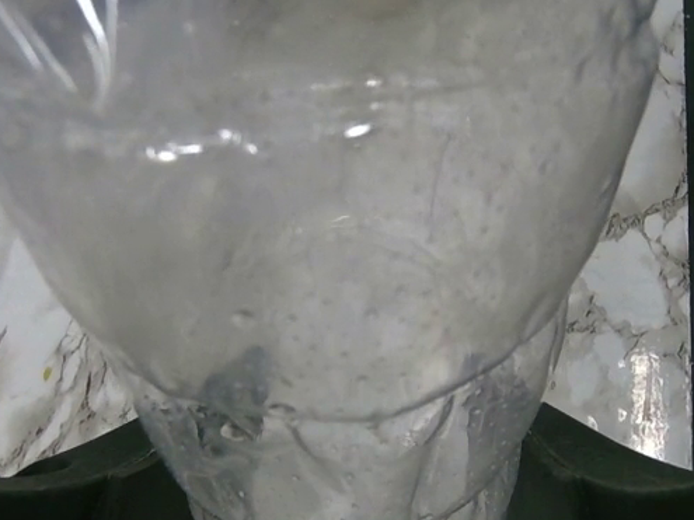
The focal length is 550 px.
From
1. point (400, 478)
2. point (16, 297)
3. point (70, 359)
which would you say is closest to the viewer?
point (400, 478)

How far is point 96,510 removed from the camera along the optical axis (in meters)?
0.063

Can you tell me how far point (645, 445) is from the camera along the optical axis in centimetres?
22.5

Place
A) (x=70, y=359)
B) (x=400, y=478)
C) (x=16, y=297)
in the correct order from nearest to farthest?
(x=400, y=478)
(x=70, y=359)
(x=16, y=297)

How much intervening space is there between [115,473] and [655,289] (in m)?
0.265

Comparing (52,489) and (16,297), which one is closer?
(52,489)

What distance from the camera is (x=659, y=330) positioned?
25.1 centimetres

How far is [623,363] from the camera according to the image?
246 millimetres

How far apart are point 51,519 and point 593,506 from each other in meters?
0.055

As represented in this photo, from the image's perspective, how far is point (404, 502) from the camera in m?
0.054

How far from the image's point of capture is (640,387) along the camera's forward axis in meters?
0.238

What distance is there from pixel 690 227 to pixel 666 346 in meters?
0.075

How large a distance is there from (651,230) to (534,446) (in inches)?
9.58

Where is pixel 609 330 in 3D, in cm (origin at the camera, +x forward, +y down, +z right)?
(25.6, 3.4, 12.8)

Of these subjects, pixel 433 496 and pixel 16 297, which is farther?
pixel 16 297

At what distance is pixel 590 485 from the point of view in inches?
2.25

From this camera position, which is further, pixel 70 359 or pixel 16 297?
pixel 16 297

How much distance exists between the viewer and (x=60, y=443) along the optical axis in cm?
29.0

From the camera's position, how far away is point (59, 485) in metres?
0.064

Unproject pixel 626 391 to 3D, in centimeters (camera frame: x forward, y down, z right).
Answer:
(23.8, 6.0, 12.8)

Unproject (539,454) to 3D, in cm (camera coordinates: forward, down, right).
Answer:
(7.8, 2.9, 2.9)

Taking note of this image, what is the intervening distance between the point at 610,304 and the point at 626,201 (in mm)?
68

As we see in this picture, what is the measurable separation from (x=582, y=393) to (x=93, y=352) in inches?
10.35
